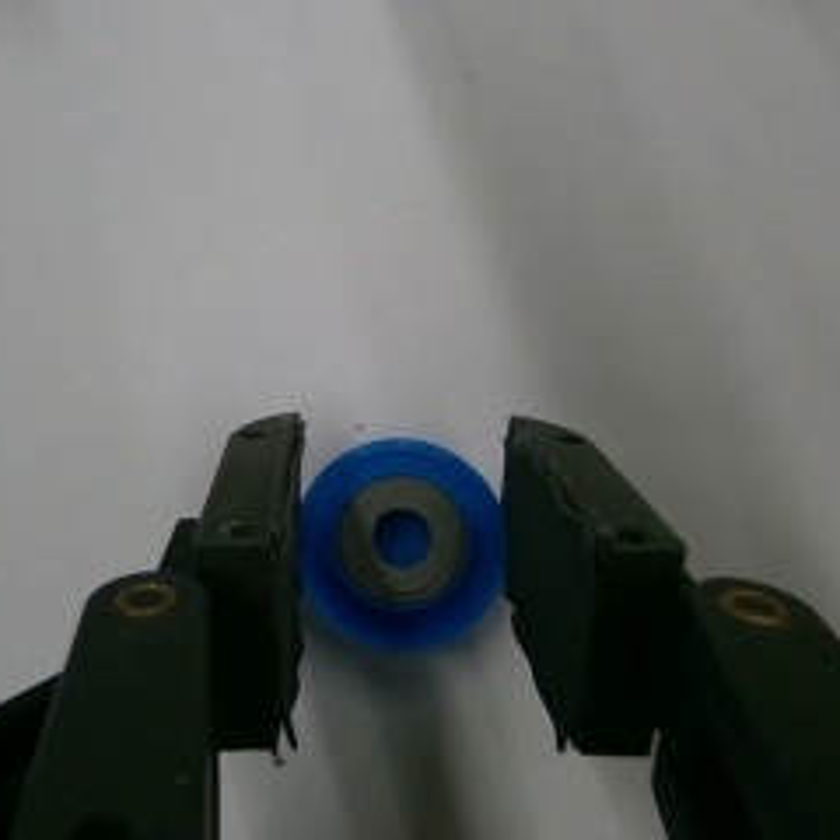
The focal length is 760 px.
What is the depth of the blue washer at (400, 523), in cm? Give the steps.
True size ~ 2.3 cm
Opposite edges: (400, 439), (400, 649)
Apparent size = 649 - 439 = 210 px
Depth = focal length * true size / apparent size = 760 * 2.3 / 210 = 8.3 cm
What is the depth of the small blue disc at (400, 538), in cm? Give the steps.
True size ~ 2.3 cm
Opposite edges: (400, 439), (400, 649)
Apparent size = 649 - 439 = 210 px
Depth = focal length * true size / apparent size = 760 * 2.3 / 210 = 8.3 cm
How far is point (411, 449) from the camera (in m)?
0.086
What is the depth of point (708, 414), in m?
0.123
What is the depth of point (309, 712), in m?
0.107
